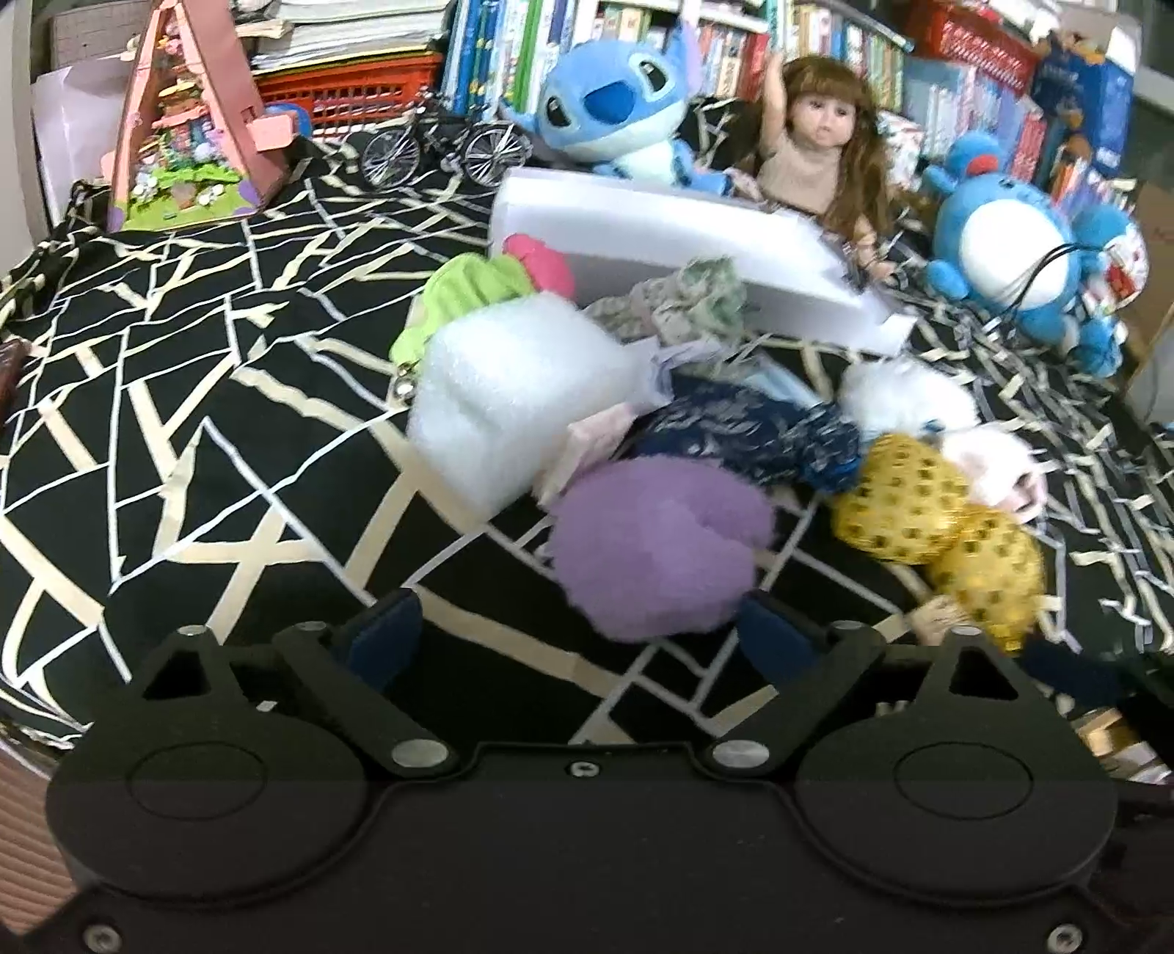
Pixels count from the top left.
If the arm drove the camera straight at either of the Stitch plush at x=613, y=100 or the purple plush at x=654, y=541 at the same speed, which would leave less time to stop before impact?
The purple plush
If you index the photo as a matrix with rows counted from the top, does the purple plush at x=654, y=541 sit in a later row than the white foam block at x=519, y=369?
Yes
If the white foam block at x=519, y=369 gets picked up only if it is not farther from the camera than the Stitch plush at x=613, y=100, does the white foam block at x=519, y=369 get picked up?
Yes
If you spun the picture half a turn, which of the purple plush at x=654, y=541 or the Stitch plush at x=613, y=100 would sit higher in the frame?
The purple plush
